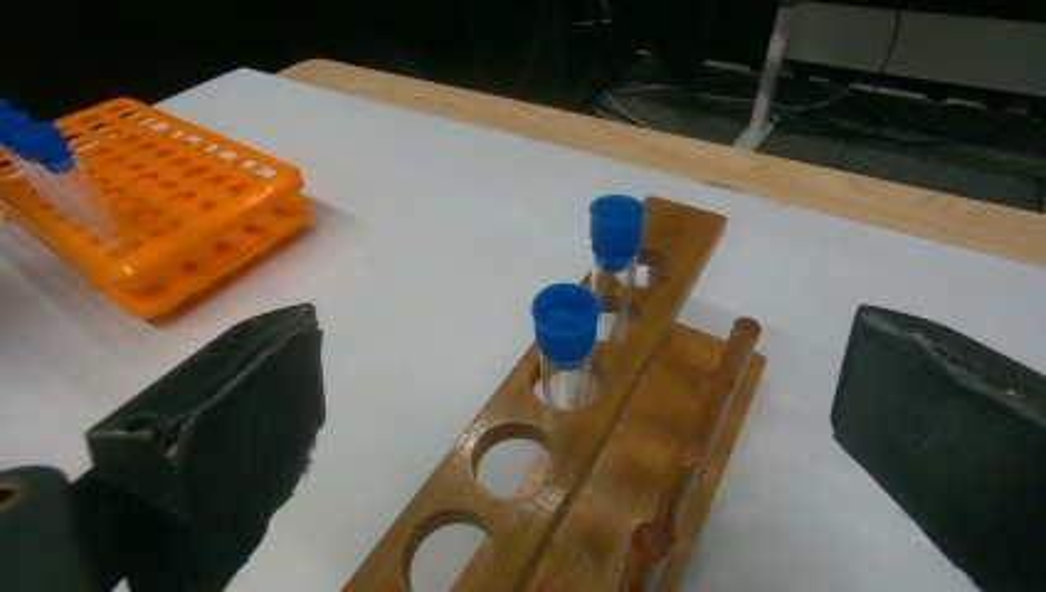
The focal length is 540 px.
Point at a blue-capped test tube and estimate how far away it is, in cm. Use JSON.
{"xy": [563, 309], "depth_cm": 13.3}
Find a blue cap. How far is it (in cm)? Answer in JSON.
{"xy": [620, 210], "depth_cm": 15.7}
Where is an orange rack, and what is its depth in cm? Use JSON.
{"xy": [205, 203], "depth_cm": 32.4}
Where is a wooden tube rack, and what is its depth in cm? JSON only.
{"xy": [593, 529], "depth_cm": 19.9}
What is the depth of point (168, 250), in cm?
29.1
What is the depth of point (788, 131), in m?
1.670
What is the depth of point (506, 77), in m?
1.586
